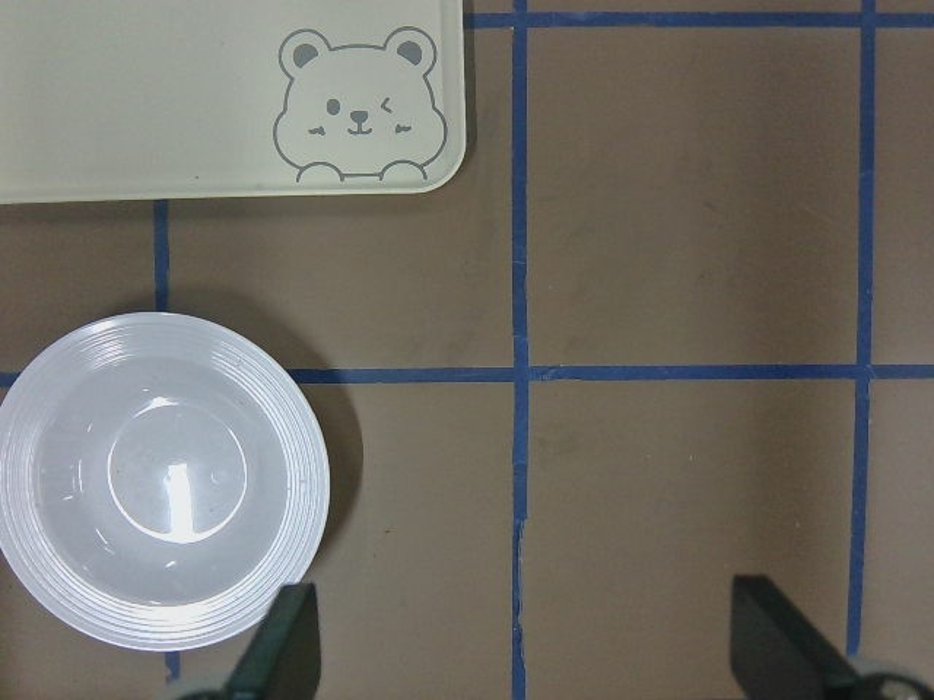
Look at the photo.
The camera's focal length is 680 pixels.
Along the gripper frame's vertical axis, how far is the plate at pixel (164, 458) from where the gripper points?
Move 2.0 in down.
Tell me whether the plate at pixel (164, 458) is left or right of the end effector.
Left, no doubt.
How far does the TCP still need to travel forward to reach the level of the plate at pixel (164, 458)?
That'd be 12.0 in.
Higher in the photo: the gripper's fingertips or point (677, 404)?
Point (677, 404) is higher in the photo.
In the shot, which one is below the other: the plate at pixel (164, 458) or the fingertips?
In the shot, the fingertips are below the plate at pixel (164, 458).
